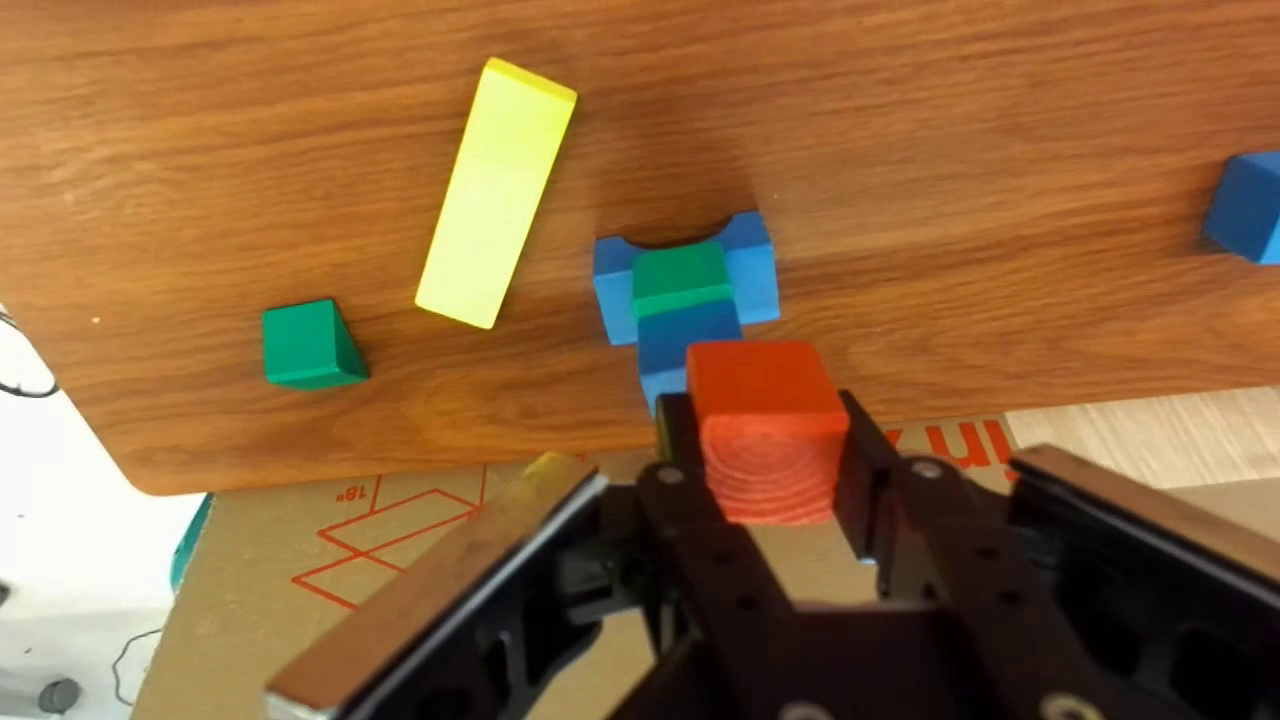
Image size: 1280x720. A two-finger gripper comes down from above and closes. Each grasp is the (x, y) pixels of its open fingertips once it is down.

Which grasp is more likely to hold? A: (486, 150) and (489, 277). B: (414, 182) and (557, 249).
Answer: B

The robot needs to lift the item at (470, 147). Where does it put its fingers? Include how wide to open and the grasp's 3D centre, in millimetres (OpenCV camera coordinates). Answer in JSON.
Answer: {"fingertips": [[421, 169], [564, 224]], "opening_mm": 52, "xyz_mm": [-51, -58, 257]}

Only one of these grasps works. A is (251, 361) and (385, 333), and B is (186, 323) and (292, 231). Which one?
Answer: A

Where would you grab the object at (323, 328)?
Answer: [[256, 357], [378, 338]]

